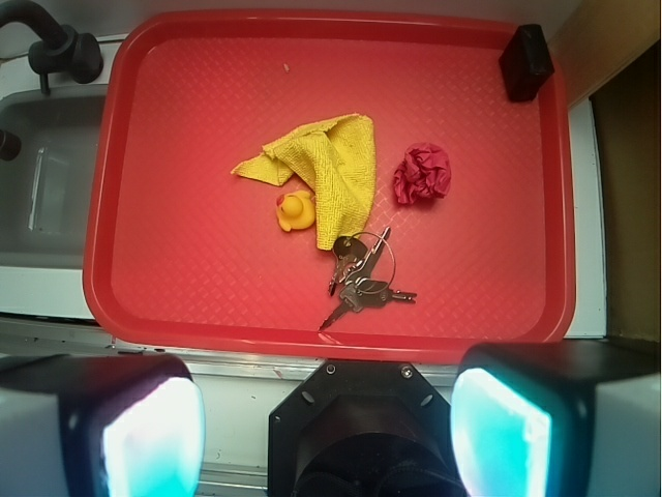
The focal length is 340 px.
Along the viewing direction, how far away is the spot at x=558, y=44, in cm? 29.0
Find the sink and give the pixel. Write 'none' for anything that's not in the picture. x=41, y=197
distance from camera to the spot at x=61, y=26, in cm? 27.9
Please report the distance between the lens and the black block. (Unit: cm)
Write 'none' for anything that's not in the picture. 26.7
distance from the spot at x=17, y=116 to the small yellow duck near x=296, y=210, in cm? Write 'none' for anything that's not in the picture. 31.7
